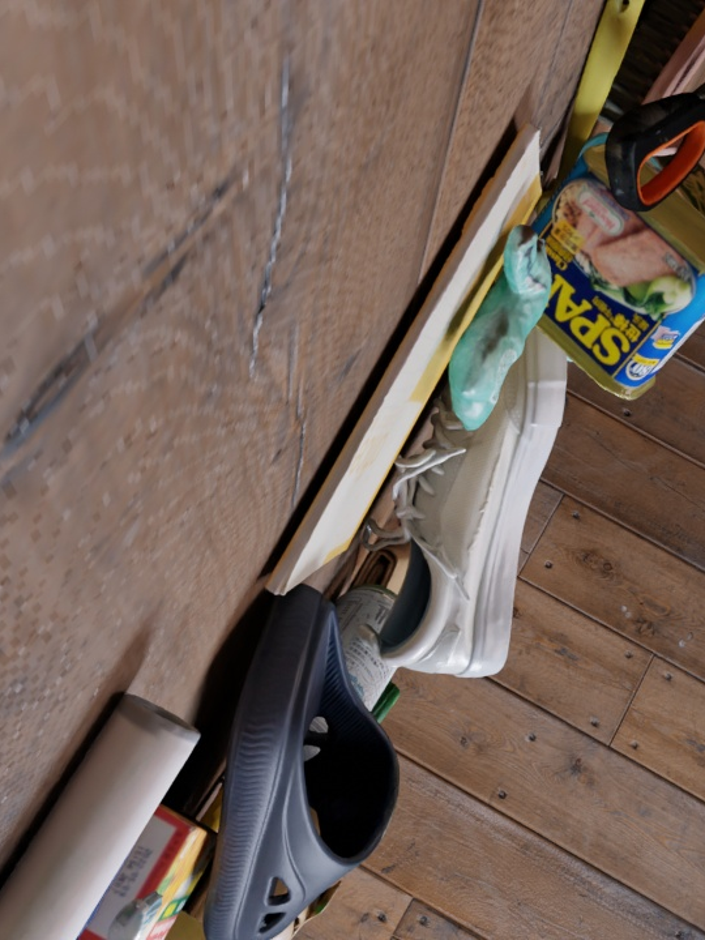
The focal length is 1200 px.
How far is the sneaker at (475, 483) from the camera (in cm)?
69.3
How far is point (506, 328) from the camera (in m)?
0.54
